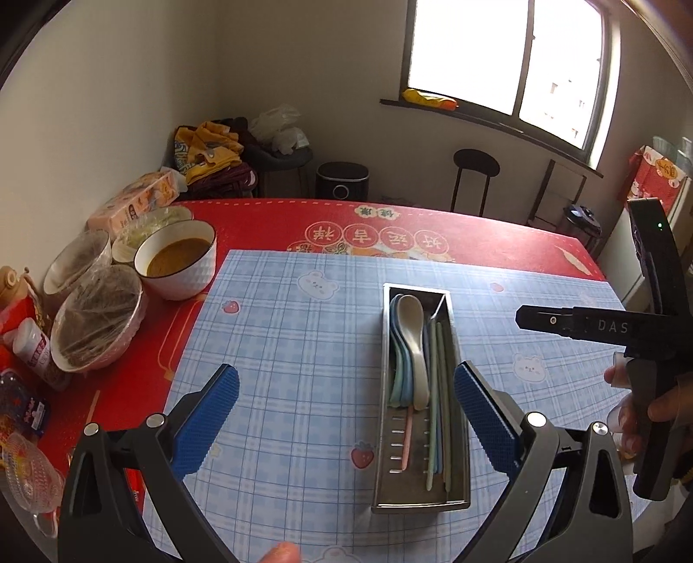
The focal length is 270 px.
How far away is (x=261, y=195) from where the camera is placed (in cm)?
101.0

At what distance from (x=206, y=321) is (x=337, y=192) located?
34.10 inches

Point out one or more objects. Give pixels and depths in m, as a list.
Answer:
- tissue pack (138,203): 0.477 m
- cream spoon (413,341): 0.313 m
- stool (476,160): 1.070 m
- long steel utensil tray (460,451): 0.216 m

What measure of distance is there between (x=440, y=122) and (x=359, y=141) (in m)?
0.407

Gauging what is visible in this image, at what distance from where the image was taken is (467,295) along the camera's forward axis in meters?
0.418

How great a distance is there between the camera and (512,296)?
42.2 centimetres

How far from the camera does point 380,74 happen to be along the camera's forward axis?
35.08 inches

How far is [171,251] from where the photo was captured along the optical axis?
0.394 m

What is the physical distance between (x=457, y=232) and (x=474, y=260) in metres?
0.099

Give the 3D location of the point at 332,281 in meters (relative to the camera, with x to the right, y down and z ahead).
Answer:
(-0.018, -0.010, 0.420)

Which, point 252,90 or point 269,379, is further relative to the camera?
point 252,90

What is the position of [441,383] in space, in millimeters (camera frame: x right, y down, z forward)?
(120, 118, 300)

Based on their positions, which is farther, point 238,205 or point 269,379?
point 238,205

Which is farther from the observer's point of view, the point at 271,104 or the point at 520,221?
the point at 520,221

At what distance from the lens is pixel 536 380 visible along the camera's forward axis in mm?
301

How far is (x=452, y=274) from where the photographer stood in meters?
0.451

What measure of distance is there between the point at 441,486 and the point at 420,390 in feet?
0.384

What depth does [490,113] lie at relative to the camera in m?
1.046
